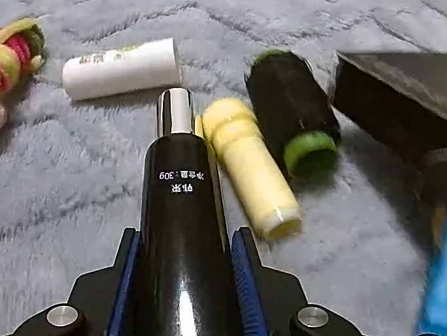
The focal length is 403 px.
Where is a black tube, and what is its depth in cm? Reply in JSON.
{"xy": [187, 302], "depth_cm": 9.4}
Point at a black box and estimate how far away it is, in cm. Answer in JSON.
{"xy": [444, 100], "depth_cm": 9.8}
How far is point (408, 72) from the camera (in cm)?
11.7
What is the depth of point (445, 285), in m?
0.079
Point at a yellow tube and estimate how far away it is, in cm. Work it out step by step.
Pixel: (252, 164)
Endpoints: (230, 180), (271, 157)
Span in the image = sqrt((271 - 230)**2 + (180 - 157)**2) = 47 px
Real span ~ 1.6 cm
Distance = focal length * real span / span in the image = 403 * 1.6 / 47 = 13.7 cm
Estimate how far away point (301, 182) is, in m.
0.135
